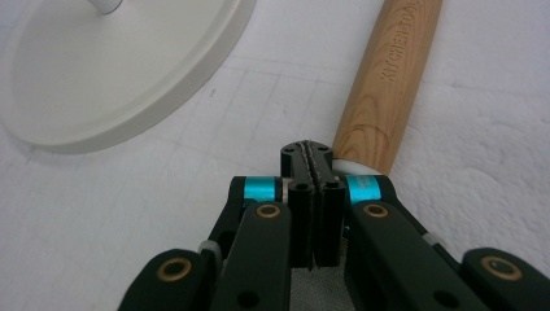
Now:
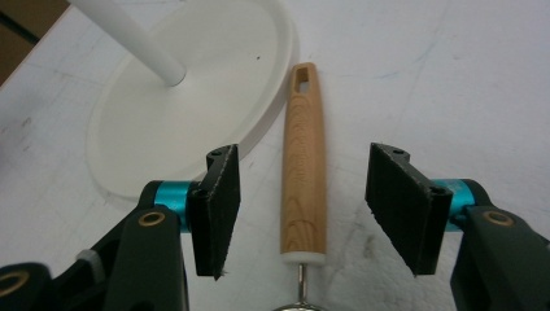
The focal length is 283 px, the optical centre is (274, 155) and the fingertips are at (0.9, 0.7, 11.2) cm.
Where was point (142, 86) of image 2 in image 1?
[67, 17]
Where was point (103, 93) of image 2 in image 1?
[13, 33]
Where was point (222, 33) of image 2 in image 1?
out of view
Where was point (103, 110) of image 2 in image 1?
[15, 52]
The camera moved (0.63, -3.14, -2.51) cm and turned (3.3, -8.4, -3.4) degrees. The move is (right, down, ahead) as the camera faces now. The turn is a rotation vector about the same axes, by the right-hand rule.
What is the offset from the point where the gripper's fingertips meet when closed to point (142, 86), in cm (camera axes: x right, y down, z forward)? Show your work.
Match in image 1: (67, 17)
Lens distortion: small
Corrected for the turn = (67, 17) rotated by (-3.3, 8.4, 3.4) degrees = (136, 38)
Disparity in y = 38 - 86 = -48 px
Pixels from centre = 38 - 155 = -117 px
Depth = (focal length * move down - pixels from centre * move ahead) / disparity = (283 * (-3.14) - (-117) * (-2.51)) / (-48) = (-888.62 - 293.67) / (-48) = -1182.29 / (-48) = 24.6 cm
Right of the camera: about -11.6 cm
Down from the camera: about -6.1 cm
From the fingertips = (right, down, depth) - fingertips = (-11.6, -6.1, 24.6) - (0.9, 0.7, 11.2) = (-12.5, -6.8, 13.4) cm
Is that point where the fingertips would close? no
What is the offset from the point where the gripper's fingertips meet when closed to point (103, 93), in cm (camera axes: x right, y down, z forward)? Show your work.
Match in image 1: (13, 33)
Lens distortion: small
Corrected for the turn = (13, 33) rotated by (-3.3, 8.4, 3.4) degrees = (92, 52)
Disparity in y = 52 - 93 = -41 px
Pixels from centre = 52 - 155 = -103 px
Depth = (focal length * move down - pixels from centre * move ahead) / disparity = (283 * (-3.14) - (-103) * (-2.51)) / (-41) = (-888.62 - 258.53) / (-41) = -1147.15 / (-41) = 28.0 cm
Right of the camera: about -17.2 cm
Down from the camera: about -6.1 cm
From the fingertips = (right, down, depth) - fingertips = (-17.2, -6.1, 28.0) - (0.9, 0.7, 11.2) = (-18.1, -6.8, 16.8) cm
Is that point where the fingertips would close? no
